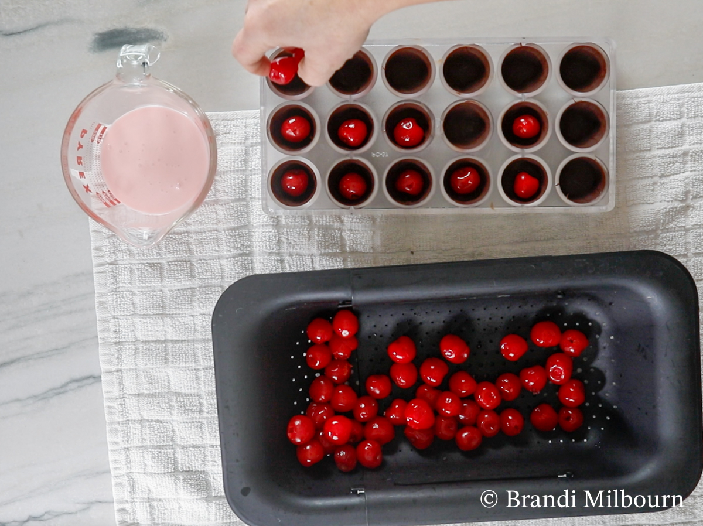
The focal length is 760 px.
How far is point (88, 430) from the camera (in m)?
0.651
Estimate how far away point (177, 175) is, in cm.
55.5
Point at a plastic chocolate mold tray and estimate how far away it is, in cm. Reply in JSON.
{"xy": [452, 126], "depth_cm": 59.8}
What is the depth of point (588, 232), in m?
0.618
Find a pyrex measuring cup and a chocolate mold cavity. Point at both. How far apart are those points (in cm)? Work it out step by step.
Pyrex measuring cup: pixel (138, 153), depth ≈ 55.2 cm
Chocolate mold cavity: pixel (519, 112), depth ≈ 58.9 cm
Difference across the image ≈ 28.6 cm
Depth difference = 58.9 - 55.2 = 3.7 cm
Total distance = √(difference across the image² + depth difference²) = √(28.6² + 3.7²) = 28.8 cm
